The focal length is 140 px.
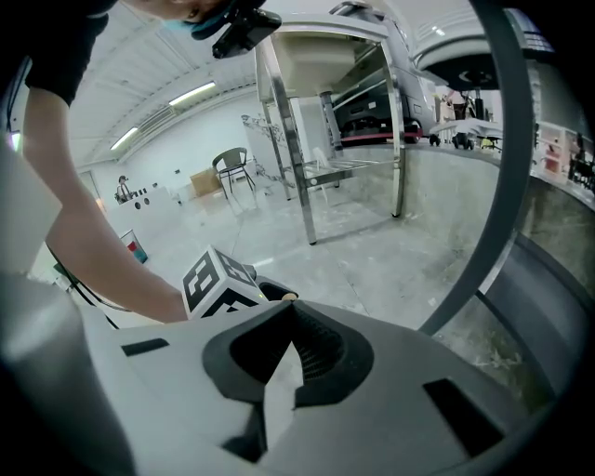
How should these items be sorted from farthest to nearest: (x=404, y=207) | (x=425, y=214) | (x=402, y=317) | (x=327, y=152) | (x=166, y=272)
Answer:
(x=327, y=152), (x=166, y=272), (x=404, y=207), (x=425, y=214), (x=402, y=317)

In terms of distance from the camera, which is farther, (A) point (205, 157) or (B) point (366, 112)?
(A) point (205, 157)

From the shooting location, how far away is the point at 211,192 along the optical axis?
3523 millimetres

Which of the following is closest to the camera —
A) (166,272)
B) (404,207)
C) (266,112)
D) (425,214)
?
(425,214)

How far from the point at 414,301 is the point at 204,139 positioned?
535.6cm

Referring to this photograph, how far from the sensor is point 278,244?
0.604 meters

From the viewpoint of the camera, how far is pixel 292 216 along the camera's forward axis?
0.831 meters

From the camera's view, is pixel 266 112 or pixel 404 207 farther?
pixel 266 112

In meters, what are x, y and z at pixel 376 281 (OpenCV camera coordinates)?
(0.221, 0.133, 0.335)

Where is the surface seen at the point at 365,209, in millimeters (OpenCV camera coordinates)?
(376, -119, 695)

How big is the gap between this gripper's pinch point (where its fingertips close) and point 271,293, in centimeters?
15.8

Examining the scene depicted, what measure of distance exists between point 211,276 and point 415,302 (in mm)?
403

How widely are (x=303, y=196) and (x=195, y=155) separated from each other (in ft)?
16.554

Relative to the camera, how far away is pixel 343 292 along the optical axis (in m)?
0.336

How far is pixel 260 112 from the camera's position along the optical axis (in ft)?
3.368

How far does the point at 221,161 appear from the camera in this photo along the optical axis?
386.4cm

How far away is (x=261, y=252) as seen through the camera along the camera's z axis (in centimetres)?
58.4

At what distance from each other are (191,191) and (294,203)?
14.303ft

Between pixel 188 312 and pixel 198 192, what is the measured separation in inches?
182.64

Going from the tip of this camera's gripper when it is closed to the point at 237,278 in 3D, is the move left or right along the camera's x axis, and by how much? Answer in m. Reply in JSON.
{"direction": "left", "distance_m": 0.051}

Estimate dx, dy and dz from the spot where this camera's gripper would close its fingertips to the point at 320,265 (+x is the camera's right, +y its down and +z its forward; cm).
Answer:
(8.8, 5.5, 33.5)

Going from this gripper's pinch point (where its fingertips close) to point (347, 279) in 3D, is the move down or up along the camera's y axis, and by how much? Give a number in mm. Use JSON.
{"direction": "down", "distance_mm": 80}

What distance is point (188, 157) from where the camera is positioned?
11.674 ft

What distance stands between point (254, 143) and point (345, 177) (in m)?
1.129

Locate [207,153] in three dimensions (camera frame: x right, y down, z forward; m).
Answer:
(-2.737, -2.458, 3.661)

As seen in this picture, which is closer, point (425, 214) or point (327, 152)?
point (425, 214)

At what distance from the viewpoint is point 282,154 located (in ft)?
4.079
